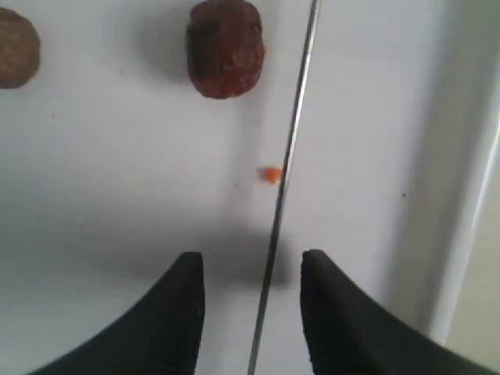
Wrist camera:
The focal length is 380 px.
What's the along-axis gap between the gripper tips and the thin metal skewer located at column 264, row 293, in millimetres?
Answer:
9 mm
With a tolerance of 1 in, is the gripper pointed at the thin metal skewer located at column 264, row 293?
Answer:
yes
